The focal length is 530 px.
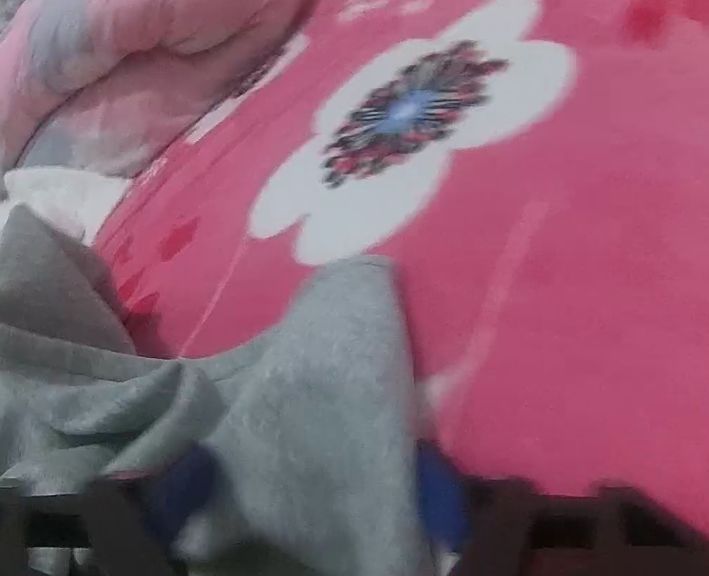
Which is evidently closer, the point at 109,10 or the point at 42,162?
the point at 109,10

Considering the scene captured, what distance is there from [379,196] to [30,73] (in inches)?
25.34

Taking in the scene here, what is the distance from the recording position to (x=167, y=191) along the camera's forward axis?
21.89 inches

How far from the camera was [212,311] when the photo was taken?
31.9cm

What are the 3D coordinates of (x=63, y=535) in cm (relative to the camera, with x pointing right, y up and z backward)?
(-4.6, -3.9, -6.9)

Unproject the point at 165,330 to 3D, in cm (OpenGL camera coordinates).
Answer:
(-13.0, -2.8, -34.7)

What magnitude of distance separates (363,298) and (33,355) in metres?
0.140

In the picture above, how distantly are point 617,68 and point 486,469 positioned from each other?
0.208m

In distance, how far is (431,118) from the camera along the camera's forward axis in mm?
305

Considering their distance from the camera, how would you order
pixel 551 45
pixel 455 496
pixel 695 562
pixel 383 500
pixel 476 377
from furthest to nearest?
pixel 551 45 > pixel 476 377 > pixel 383 500 > pixel 455 496 > pixel 695 562

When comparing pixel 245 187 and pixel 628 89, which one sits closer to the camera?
pixel 628 89

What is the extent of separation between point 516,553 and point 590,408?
3.30 inches

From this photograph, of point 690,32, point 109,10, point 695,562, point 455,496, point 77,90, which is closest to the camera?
point 695,562

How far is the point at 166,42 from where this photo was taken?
61.3 cm

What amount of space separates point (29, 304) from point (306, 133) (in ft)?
0.860

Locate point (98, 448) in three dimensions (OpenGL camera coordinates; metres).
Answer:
(-0.094, -0.059, -0.173)

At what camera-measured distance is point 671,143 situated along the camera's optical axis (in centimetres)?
18.0

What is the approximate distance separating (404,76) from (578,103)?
16.4 cm

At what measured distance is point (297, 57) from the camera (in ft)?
1.886

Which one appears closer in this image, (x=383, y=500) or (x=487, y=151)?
(x=383, y=500)

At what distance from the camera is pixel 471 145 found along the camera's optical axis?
0.262 meters

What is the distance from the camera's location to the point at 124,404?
0.169 meters

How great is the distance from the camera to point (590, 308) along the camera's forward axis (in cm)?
15.9
